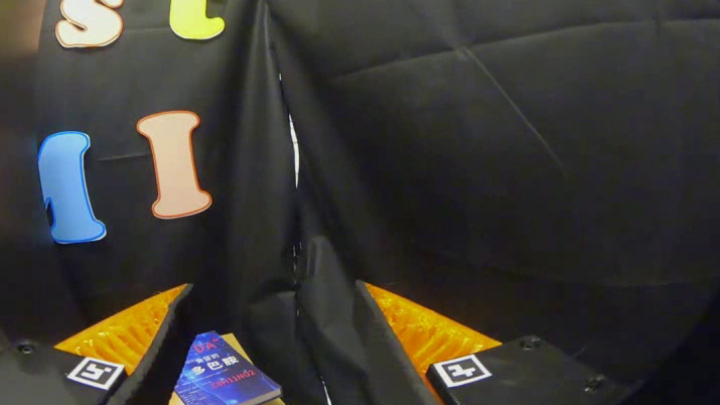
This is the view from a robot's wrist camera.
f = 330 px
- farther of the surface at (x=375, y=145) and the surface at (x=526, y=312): The surface at (x=375, y=145).
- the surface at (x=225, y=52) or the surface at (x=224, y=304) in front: The surface at (x=225, y=52).
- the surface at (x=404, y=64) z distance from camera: 20 in.
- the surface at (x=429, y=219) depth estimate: 23 in.
